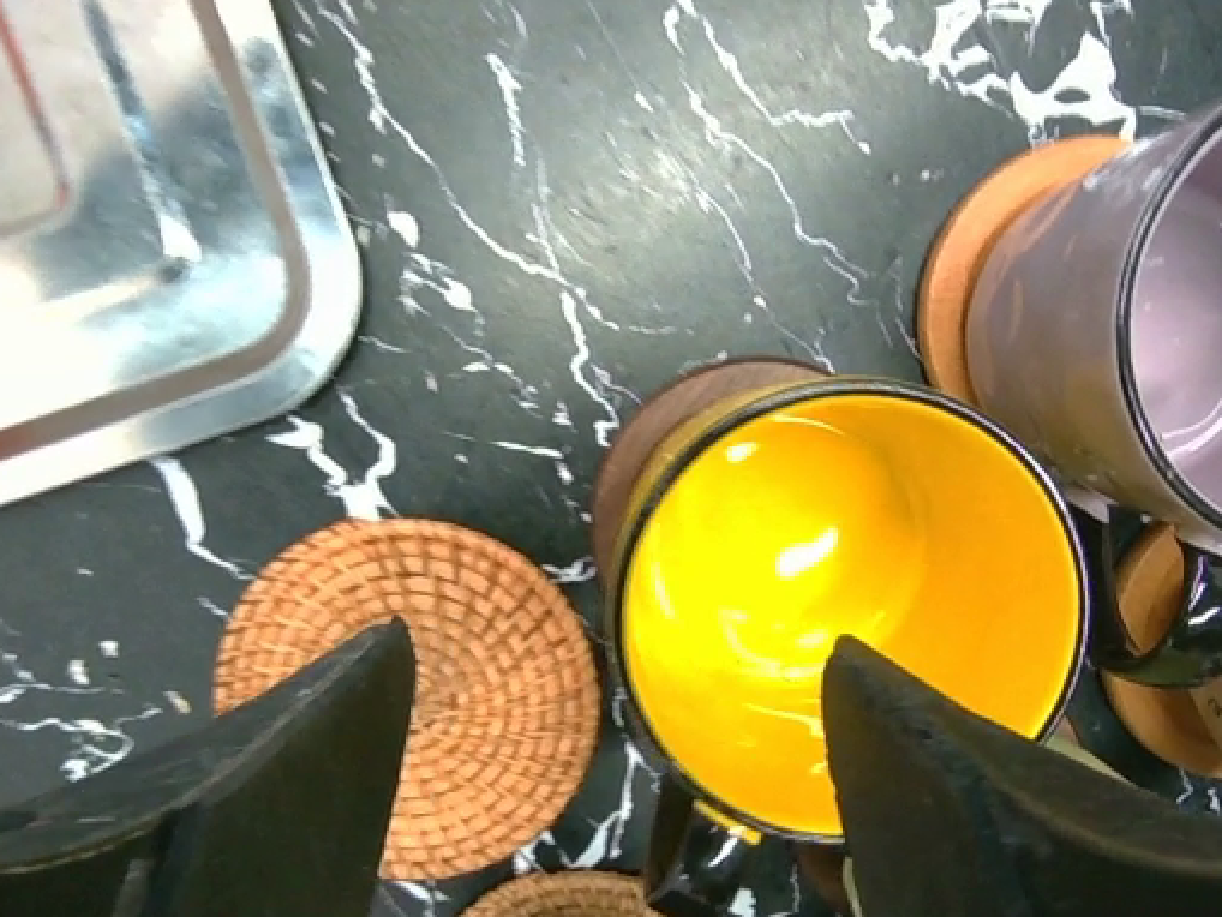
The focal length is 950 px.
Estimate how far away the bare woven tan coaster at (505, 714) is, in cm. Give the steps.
Physical span ≈ 10.6 cm
Opposite edges: (287, 551), (555, 815)
Span in pixels = √((555 − 287)² + (815 − 551)²) = 376 px
Depth = focal length × physical span / span in pixels = 950 × 10.6 / 376 = 26.8 cm
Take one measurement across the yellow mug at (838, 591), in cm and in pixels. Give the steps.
Physical span ≈ 8.5 cm
Opposite edges: (629, 708), (1045, 477)
Span in pixels = √((1045 − 629)² + (708 − 477)²) = 476 px
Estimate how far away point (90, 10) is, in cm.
23.1
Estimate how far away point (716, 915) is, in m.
0.20
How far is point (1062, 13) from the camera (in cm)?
24.1
